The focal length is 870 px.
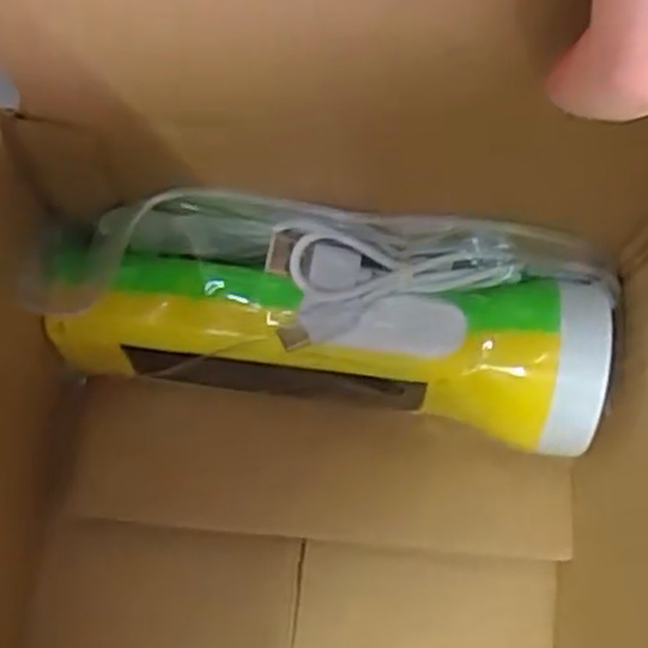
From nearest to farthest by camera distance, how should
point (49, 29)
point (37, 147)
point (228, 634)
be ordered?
1. point (49, 29)
2. point (37, 147)
3. point (228, 634)

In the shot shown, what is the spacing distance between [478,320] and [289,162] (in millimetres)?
76

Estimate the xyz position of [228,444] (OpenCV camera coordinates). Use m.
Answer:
(-0.033, 0.041, 0.295)

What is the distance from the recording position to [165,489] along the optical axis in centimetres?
29.0

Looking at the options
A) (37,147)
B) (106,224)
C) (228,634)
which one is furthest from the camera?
(228,634)

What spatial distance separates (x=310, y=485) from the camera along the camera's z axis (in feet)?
0.960

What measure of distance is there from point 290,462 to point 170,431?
42mm

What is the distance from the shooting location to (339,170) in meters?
0.218

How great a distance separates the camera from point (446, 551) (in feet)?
0.931

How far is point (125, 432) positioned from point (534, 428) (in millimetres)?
133

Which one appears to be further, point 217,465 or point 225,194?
point 217,465

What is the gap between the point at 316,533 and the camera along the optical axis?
0.948 ft

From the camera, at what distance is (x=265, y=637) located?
11.03 inches

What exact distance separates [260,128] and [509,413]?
110 millimetres

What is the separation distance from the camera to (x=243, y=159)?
8.60 inches

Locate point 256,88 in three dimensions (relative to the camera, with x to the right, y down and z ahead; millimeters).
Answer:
(-14, -50, 190)

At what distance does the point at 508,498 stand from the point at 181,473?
0.109 m

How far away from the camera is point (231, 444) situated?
11.61 inches

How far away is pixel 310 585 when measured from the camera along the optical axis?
28.5 cm

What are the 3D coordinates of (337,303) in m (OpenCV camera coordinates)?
(0.004, -0.006, 0.252)

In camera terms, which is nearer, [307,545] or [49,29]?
[49,29]

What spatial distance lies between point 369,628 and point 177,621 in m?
0.063
